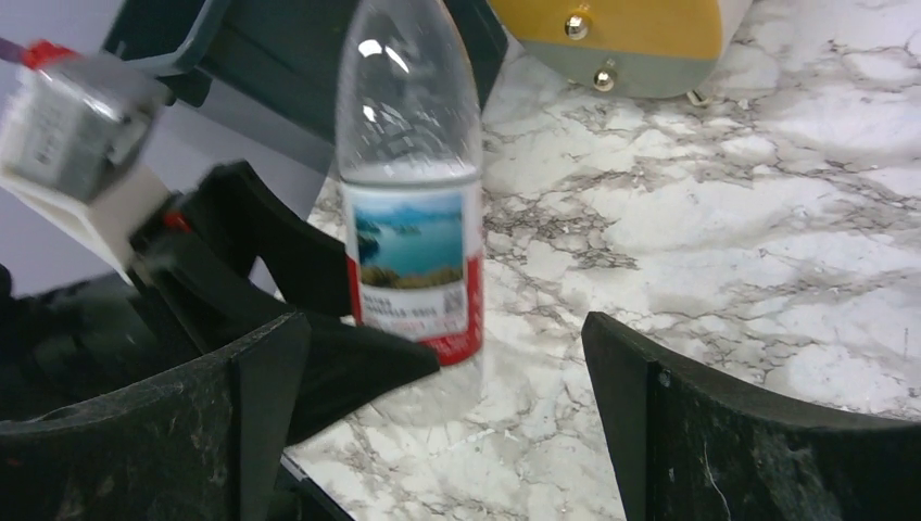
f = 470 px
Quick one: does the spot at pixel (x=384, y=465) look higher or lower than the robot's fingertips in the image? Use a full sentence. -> The spot at pixel (x=384, y=465) is lower in the image.
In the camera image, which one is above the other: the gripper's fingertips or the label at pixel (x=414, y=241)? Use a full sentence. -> In the camera image, the label at pixel (x=414, y=241) is above the gripper's fingertips.
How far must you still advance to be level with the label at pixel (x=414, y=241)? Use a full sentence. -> Only counting the approach direction, the label at pixel (x=414, y=241) is forward of the fingertip plane by 53 millimetres.
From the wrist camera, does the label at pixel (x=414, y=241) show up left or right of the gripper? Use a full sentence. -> To bring the tool in line with the label at pixel (x=414, y=241), nudge it left.
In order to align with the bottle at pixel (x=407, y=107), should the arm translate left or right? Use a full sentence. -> To center on the bottle at pixel (x=407, y=107), the arm must translate left.
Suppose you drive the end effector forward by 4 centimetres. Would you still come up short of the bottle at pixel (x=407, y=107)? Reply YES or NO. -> YES
